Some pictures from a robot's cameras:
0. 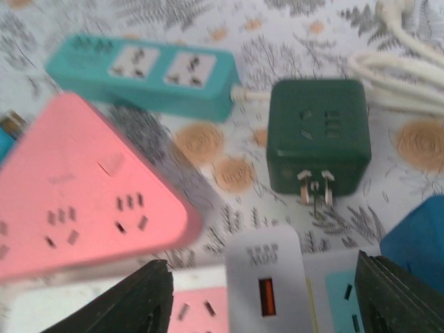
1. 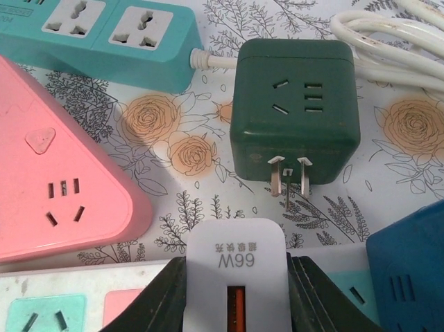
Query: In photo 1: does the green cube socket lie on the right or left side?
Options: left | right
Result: right
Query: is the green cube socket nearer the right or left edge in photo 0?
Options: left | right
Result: right
